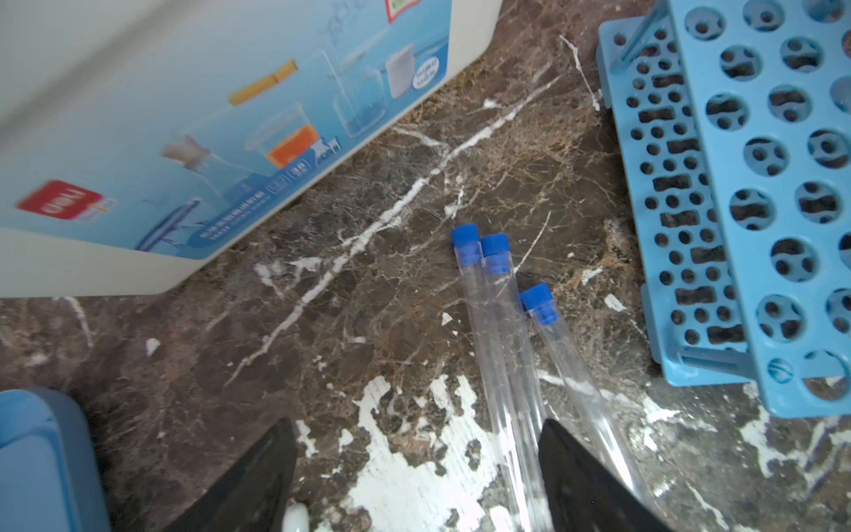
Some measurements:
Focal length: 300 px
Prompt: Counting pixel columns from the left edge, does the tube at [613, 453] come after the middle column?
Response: yes

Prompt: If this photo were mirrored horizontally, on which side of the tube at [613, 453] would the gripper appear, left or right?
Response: right

